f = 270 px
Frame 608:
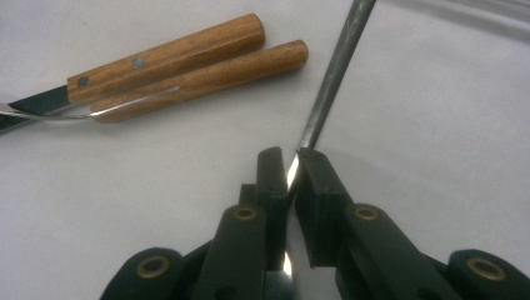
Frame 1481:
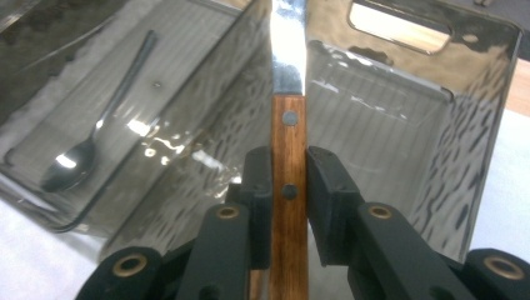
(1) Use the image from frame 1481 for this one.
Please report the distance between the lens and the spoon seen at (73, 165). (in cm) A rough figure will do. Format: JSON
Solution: {"result_cm": 22}
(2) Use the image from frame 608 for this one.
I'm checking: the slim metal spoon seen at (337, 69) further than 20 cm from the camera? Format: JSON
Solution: {"result": false}
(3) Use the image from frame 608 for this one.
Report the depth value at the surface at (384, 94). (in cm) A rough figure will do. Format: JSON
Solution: {"result_cm": 12}
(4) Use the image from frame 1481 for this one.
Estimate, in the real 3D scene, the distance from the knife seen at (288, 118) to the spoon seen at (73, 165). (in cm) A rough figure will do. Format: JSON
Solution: {"result_cm": 22}
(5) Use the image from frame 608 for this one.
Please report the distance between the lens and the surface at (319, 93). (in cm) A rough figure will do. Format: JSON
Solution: {"result_cm": 13}
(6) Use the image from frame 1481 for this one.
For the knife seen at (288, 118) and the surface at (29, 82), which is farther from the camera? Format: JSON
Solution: {"result": "surface at (29, 82)"}
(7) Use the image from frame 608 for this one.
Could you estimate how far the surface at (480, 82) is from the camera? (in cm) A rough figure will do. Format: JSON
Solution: {"result_cm": 12}
